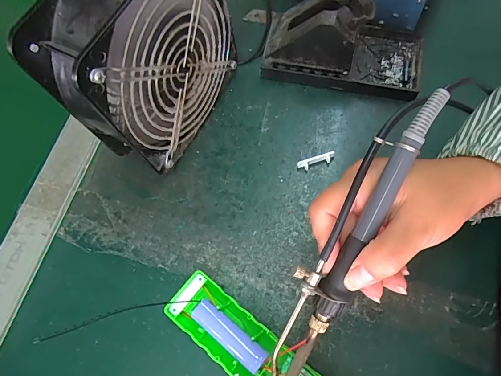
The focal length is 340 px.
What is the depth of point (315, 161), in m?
0.322
